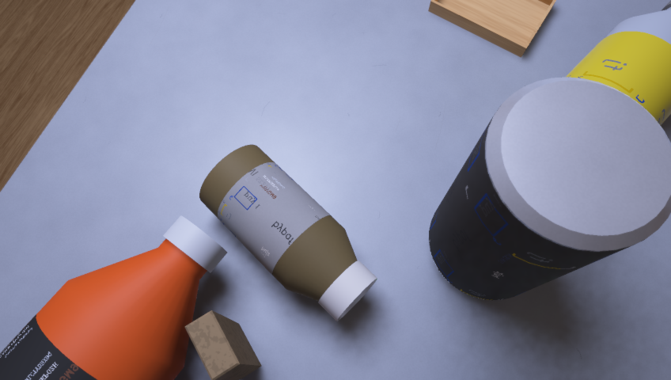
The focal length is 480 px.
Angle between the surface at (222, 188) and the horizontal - 29°
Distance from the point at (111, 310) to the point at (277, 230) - 8 cm
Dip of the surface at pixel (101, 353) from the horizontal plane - 20°
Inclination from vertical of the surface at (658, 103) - 51°
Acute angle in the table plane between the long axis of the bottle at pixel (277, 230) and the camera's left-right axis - 45°
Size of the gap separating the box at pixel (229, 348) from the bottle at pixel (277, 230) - 3 cm
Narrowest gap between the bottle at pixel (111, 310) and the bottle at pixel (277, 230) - 1 cm
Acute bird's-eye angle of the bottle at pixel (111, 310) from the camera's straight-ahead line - 37°
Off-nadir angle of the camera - 21°
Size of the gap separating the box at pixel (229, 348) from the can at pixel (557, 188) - 11 cm
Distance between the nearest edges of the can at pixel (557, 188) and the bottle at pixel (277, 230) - 4 cm
